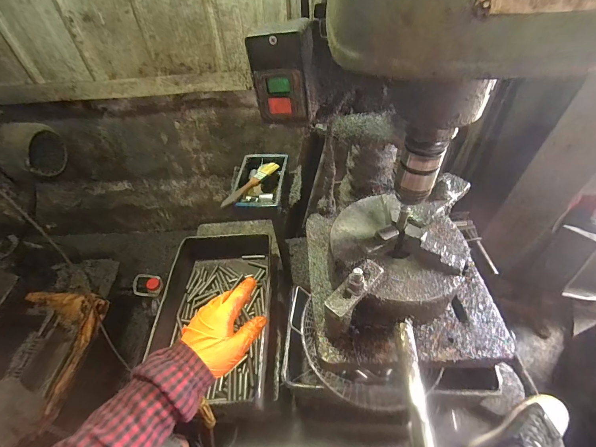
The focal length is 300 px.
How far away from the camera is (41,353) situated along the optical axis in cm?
83.8

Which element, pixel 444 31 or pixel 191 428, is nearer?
pixel 444 31

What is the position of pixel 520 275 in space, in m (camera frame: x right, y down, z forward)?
(1.052, 0.241, 1.498)

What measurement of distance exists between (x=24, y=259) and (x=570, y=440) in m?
1.987

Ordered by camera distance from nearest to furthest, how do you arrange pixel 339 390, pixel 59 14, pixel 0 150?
pixel 339 390 < pixel 0 150 < pixel 59 14

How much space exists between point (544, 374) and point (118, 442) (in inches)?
64.62

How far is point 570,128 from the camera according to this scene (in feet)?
2.584

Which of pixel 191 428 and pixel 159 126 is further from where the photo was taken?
pixel 159 126

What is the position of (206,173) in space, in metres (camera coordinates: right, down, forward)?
(-0.479, -0.265, 1.532)

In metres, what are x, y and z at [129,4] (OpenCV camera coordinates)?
(-0.553, -0.716, 0.930)

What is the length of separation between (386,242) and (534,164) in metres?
0.744

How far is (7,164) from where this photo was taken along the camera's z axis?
0.869 m

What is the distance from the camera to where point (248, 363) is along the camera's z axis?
759 mm

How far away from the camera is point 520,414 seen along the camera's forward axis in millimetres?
772

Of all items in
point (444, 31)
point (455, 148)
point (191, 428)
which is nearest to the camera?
point (444, 31)

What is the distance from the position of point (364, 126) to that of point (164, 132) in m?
1.148

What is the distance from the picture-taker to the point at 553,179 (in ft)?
3.052

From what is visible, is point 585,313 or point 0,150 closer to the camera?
point 0,150

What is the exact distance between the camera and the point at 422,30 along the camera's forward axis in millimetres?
170

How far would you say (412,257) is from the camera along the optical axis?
0.447 meters

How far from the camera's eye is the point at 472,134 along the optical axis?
3.774 ft

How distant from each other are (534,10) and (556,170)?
3.191ft

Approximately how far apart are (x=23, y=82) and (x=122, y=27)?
489 millimetres
